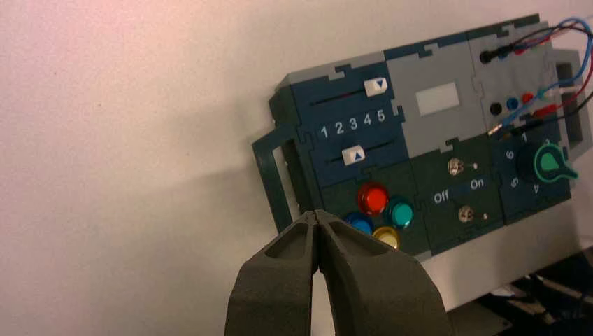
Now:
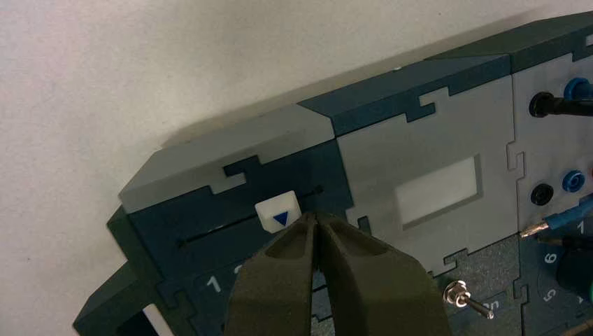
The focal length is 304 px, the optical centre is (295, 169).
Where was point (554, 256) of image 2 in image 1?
[512, 153]
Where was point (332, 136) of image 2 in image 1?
[384, 60]
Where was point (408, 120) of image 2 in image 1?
[419, 57]
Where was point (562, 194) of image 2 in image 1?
[507, 110]
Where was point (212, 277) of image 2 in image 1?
[324, 127]
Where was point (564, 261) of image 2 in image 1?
[519, 158]
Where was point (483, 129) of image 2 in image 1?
[457, 67]
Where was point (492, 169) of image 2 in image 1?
[465, 90]
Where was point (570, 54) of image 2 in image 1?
[495, 34]
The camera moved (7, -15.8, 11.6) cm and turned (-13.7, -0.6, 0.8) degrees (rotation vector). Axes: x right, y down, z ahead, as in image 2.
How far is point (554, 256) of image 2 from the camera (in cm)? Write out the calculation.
Same point in image 1: (512, 153)
Lens distortion: small
Without the rotation = (512, 153) rotated by (13.7, 0.6, -0.8) degrees = (526, 74)
Shift in y = 74 - 256 = -182 px
Pixels from centre = 74 - 169 = -95 px
Depth = (focal length * move down - pixels from centre * move ahead) / shift = (304 * (-15.8) - (-95) * 11.6) / (-182) = (-4803.2 - (-1102)) / (-182) = -3701.2 / (-182) = 20.3 cm
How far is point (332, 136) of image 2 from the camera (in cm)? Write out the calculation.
Same point in image 1: (384, 60)
Lens distortion: small
Without the rotation = (384, 60) rotated by (13.7, 0.6, -0.8) degrees = (397, -34)
Shift in y = -34 - 136 = -170 px
Pixels from centre = -34 - 169 = -203 px
Depth = (focal length * move down - pixels from centre * move ahead) / shift = (304 * (-15.8) - (-203) * 11.6) / (-170) = (-4803.2 - (-2354.8)) / (-170) = -2448.4 / (-170) = 14.4 cm
